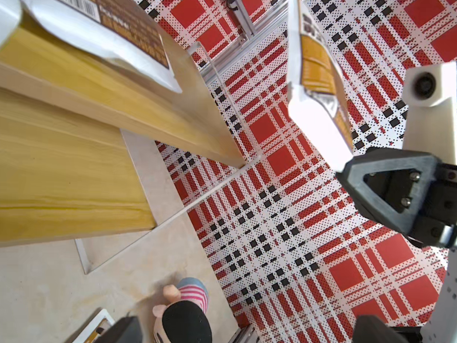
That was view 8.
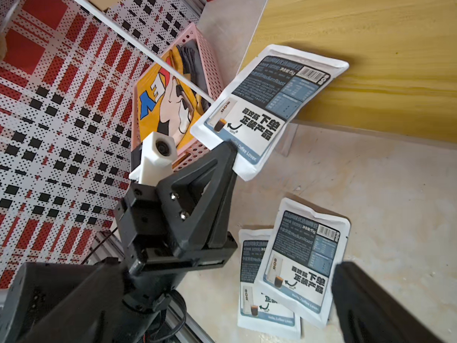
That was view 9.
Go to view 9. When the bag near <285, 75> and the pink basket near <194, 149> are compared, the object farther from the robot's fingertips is the pink basket.
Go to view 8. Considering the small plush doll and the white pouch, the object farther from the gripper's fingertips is the small plush doll.
